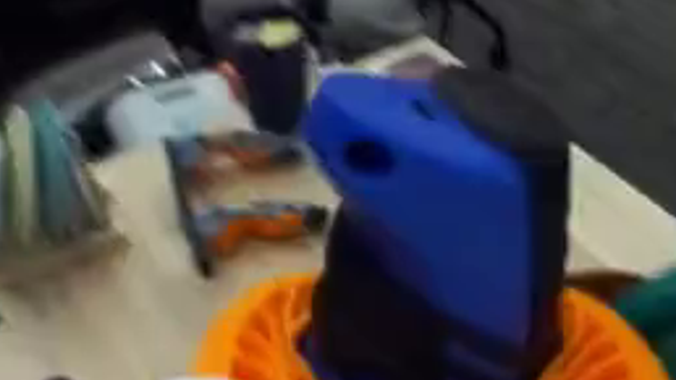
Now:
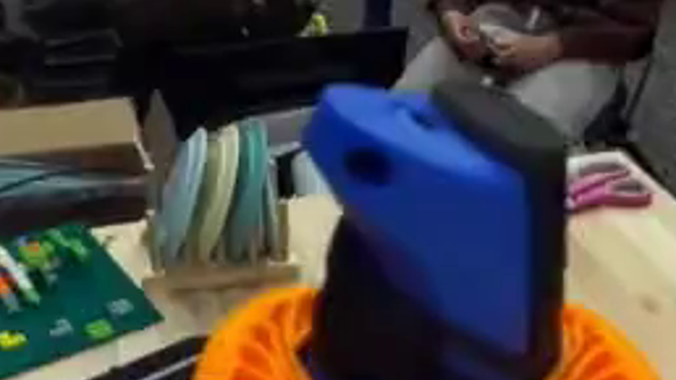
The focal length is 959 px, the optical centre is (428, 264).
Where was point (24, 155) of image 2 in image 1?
out of view
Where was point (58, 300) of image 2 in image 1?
out of view
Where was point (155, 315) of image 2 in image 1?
out of view
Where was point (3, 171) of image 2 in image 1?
out of view
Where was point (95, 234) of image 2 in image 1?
out of view
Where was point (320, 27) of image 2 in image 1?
out of view
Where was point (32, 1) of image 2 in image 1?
out of view
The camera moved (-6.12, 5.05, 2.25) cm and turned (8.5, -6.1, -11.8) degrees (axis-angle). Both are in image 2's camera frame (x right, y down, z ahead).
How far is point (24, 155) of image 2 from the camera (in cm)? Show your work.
Same point in image 1: out of view, so can't triangulate
Depth by eye ≈ 119.1 cm
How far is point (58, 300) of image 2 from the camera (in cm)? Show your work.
Same point in image 1: out of view, so can't triangulate
Depth by eye ≈ 75.7 cm
